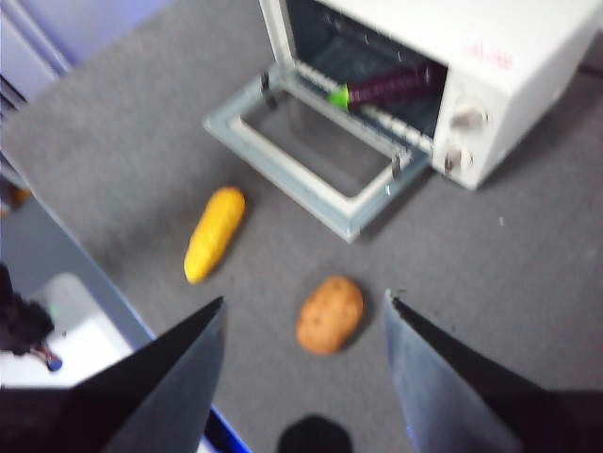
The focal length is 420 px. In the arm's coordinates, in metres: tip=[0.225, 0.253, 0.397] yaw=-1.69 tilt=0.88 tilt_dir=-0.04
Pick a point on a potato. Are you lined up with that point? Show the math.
Potato: pixel (332, 311)
Going straight down, the gripper lands at: (336, 416)
Error right in the image ≈ -0.002 m
Error up in the image ≈ 0.098 m
Image right, in the arm's axes = (cos(yaw), sin(yaw)) = (cos(-1.69), sin(-1.69)) = (-0.119, -0.993)
Image up, in the arm's axes = (-sin(yaw), cos(yaw)) = (0.993, -0.119)
Move = error right * image right + error up * image up = -0.002 * (-0.119, -0.993) + 0.098 * (0.993, -0.119) = (0.098, -0.010) m
New position = tip + move = (0.225, 0.253) + (0.098, -0.010) = (0.323, 0.243) m
Distance to move = sqrt(0.098^2 + (-0.010)^2) = 0.099 m
Lined up (within 0.02 m)? 0.099 >= 0.02, so no
